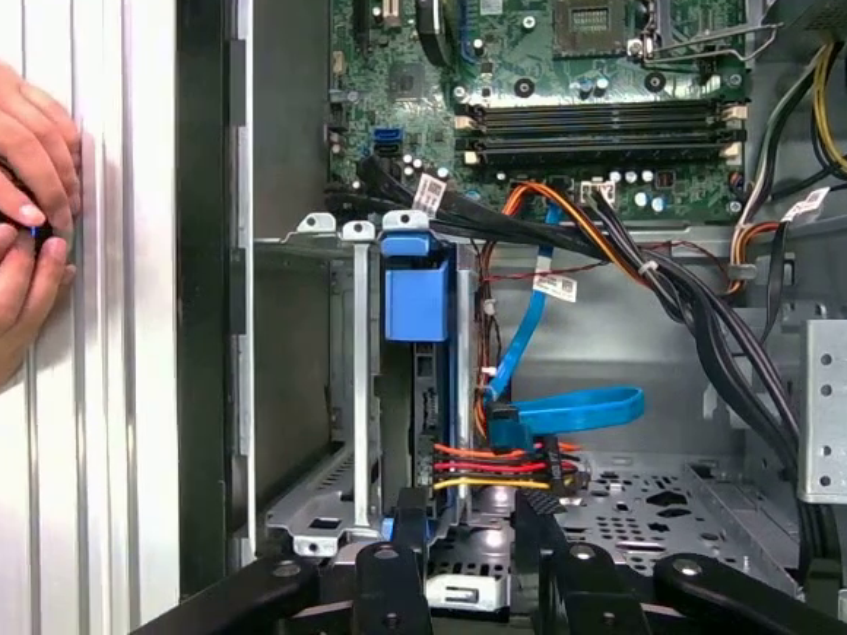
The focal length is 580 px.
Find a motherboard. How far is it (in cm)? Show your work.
Pixel: (574, 62)
Opposite edges: (332, 70), (749, 79)
Span in pixels = sqrt((749 - 332)^2 + (79 - 70)^2) = 417 px
Actual span ≈ 24.6 cm
Depth = focal length * actual span / span in pixels = 580 * 24.6 / 417 = 34.2 cm
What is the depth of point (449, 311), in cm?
22.2
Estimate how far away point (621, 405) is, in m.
0.186
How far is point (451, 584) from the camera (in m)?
0.202
